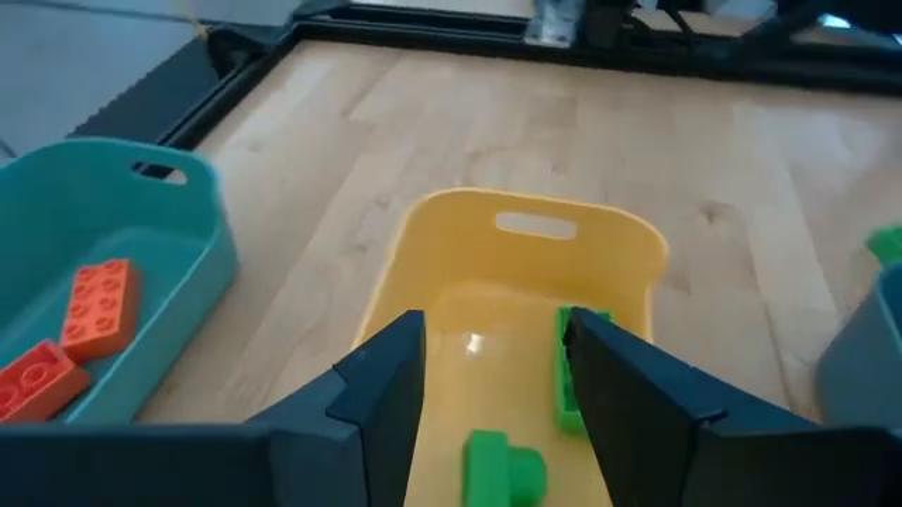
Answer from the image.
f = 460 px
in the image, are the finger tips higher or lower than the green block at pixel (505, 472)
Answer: higher
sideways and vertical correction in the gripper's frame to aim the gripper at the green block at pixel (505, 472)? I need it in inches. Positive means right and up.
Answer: (0.5, -4.3)
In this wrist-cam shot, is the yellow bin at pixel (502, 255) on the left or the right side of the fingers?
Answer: right
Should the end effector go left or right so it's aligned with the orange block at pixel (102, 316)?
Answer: left
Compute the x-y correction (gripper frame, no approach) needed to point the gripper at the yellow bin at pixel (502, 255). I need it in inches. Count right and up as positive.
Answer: (0.8, -1.7)
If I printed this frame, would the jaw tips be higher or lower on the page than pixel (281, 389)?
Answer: higher
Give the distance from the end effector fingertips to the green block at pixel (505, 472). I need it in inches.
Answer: 5.1
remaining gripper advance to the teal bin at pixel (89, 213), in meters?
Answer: 0.222
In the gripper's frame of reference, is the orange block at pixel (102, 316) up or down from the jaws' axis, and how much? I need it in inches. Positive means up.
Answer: -2.8
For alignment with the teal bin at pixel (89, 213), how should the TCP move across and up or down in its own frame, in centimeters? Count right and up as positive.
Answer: (-27.7, -2.6)
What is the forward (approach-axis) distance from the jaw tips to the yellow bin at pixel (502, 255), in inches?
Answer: 7.1
